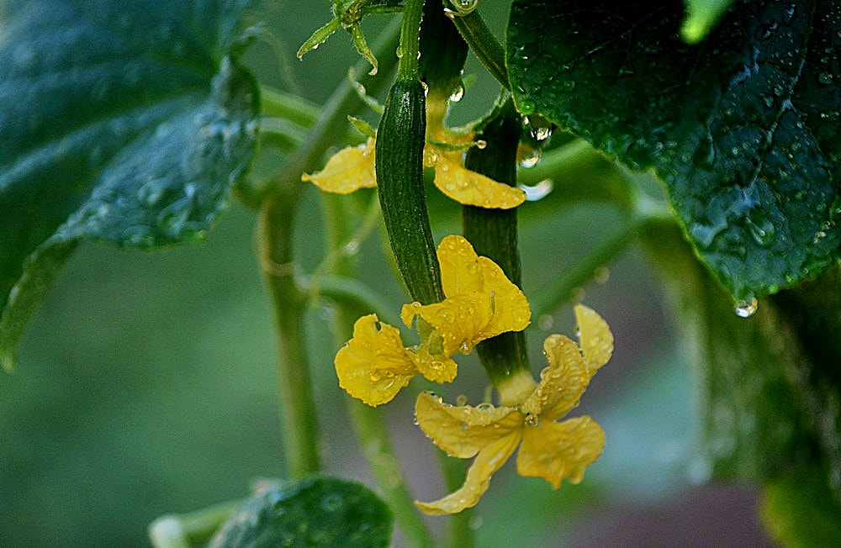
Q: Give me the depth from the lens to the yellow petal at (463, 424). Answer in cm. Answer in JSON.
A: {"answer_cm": 28.1}
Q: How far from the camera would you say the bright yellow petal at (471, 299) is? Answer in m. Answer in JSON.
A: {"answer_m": 0.265}
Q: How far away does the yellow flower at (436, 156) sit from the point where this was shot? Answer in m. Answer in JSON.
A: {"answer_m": 0.283}
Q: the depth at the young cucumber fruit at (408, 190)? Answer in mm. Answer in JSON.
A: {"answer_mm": 267}
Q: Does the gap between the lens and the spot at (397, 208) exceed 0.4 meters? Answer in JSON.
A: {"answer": false}
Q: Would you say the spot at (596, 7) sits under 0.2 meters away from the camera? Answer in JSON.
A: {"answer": false}
